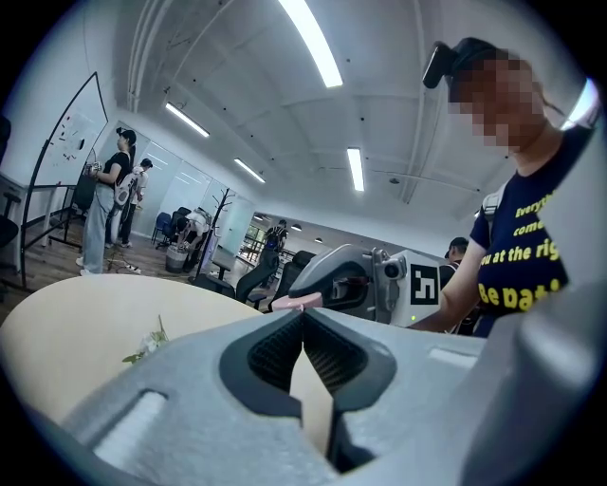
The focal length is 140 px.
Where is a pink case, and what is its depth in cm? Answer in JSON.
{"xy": [298, 302], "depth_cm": 12.5}
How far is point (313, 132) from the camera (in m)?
2.81
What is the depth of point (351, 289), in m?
0.18
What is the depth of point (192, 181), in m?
3.42
